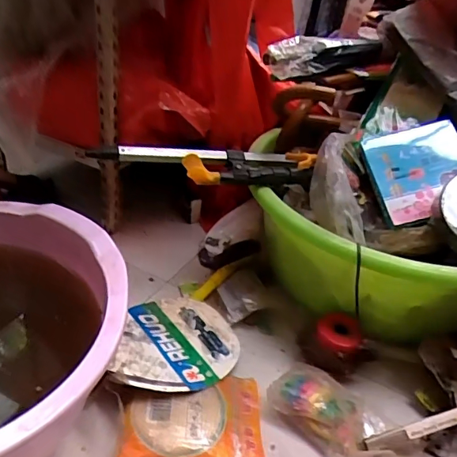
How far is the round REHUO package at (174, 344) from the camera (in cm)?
66.4
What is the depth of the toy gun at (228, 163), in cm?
67.7
